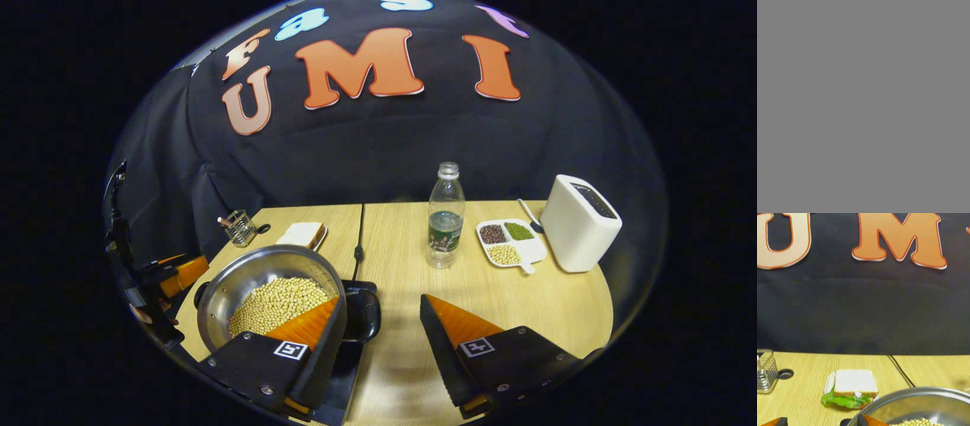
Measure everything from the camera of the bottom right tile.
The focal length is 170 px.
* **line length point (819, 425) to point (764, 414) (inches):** 5.7
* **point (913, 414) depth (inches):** 10.2
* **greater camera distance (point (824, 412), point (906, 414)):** point (824, 412)
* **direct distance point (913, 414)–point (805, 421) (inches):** 9.7
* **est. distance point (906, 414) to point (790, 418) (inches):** 10.6
